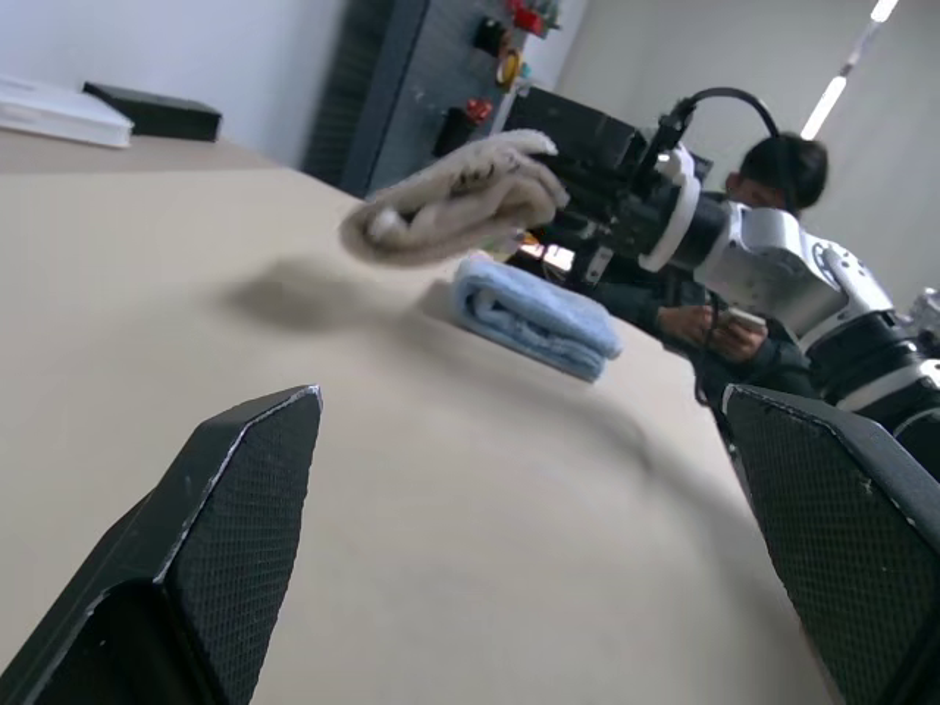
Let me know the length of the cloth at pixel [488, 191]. I'd say 13.5 cm.
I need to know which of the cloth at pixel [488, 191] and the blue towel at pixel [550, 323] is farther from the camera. The blue towel, I'd say.
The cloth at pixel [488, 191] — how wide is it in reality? That'd be about 5.8 cm.
